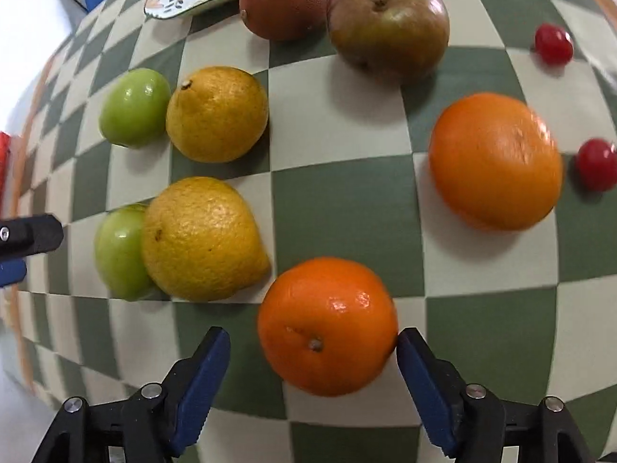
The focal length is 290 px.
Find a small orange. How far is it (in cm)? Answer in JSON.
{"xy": [328, 324], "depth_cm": 10.2}
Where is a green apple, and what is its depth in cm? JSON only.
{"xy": [133, 114], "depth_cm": 15.0}
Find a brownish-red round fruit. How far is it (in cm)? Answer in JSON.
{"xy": [386, 22], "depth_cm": 9.3}
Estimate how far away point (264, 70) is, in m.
0.158
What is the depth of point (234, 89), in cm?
12.2
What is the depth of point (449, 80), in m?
0.128
